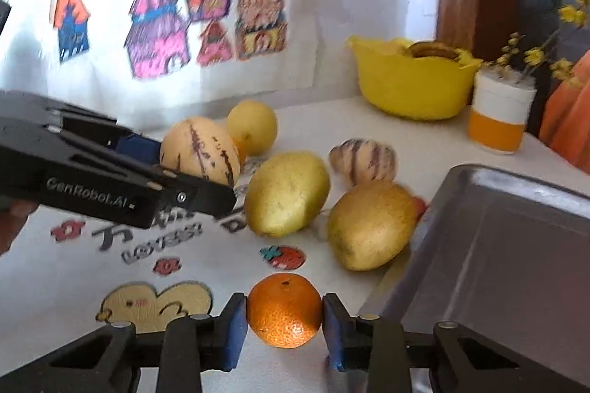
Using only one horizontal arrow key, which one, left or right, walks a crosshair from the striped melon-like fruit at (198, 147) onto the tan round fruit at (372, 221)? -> Right
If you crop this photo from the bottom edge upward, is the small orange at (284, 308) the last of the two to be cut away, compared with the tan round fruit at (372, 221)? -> No
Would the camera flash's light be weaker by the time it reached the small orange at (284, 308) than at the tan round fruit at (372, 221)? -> No
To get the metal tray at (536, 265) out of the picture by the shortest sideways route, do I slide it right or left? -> Right
